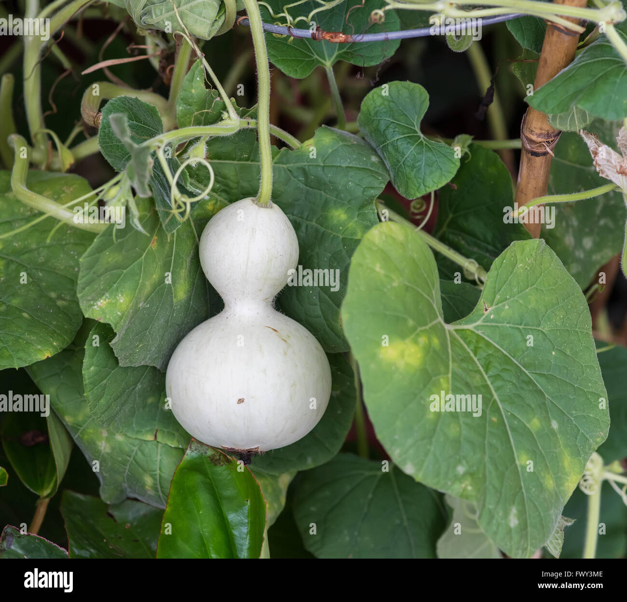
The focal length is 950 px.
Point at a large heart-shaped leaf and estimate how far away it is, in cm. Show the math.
Pixel: (488, 365)
Endpoints: (380, 225), (560, 513)
Apparent span = sqrt((560 - 380)^2 + (513 - 225)^2) = 340 px
True span ≈ 18.7 cm
Distance = focal length * true span / apparent span = 950 * 18.7 / 340 = 52.2 cm
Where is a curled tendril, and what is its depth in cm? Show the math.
Pixel: (184, 198)
Endpoints: (175, 217), (202, 158)
Apparent span = sqrt((202 - 175)^2 + (217 - 158)^2) = 65 px
True span ≈ 3.5 cm
Distance = focal length * true span / apparent span = 950 * 3.5 / 65 = 51.2 cm
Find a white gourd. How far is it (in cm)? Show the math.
Pixel: (248, 341)
Endpoints: (248, 198), (248, 450)
Apparent span = 450 - 198 = 252 px
True span ≈ 14.1 cm
Distance = focal length * true span / apparent span = 950 * 14.1 / 252 = 53.2 cm
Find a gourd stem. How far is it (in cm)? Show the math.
Pixel: (440, 246)
Endpoints: (376, 202), (485, 277)
Apparent span = sqrt((485 - 376)^2 + (277 - 202)^2) = 132 px
True span ≈ 8.6 cm
Distance = focal length * true span / apparent span = 950 * 8.6 / 132 = 61.9 cm
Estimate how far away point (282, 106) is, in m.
0.866
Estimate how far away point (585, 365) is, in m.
0.552
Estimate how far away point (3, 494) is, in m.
0.723
